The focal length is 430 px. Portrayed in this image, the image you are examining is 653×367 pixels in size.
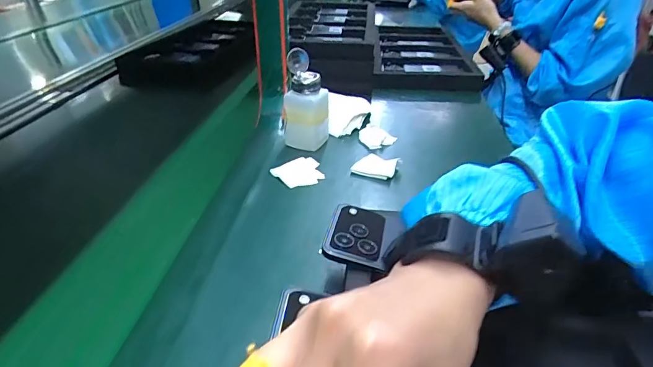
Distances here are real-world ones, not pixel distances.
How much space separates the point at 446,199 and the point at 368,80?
1.772 ft

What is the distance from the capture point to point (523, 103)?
102.5 centimetres

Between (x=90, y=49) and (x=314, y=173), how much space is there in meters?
2.264

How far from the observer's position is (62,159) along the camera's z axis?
184.8 cm

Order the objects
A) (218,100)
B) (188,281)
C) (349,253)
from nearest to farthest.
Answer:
(349,253)
(188,281)
(218,100)

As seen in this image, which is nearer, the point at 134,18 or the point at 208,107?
the point at 208,107

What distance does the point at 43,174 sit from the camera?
1857 mm

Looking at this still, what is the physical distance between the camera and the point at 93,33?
2.494 m

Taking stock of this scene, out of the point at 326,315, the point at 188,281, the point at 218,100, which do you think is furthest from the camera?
the point at 218,100

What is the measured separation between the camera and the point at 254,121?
0.663 meters

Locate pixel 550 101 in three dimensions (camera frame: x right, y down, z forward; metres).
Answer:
(0.487, -0.178, 0.933)

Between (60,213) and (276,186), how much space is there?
183.9 cm

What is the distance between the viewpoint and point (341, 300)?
0.180 m

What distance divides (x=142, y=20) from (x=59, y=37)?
18.85 inches

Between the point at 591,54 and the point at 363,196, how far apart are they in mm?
630

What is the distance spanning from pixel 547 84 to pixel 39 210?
2024 mm

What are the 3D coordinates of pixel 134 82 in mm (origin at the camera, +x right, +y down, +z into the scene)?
(-440, -232, 985)

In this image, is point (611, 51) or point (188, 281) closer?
point (188, 281)

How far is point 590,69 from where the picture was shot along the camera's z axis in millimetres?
850

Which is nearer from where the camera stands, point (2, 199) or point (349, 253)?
point (349, 253)

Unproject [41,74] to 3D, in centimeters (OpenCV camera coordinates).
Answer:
(-153.7, -58.7, 231.7)

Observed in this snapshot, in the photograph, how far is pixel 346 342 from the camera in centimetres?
16.5

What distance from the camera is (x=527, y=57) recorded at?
3.104ft
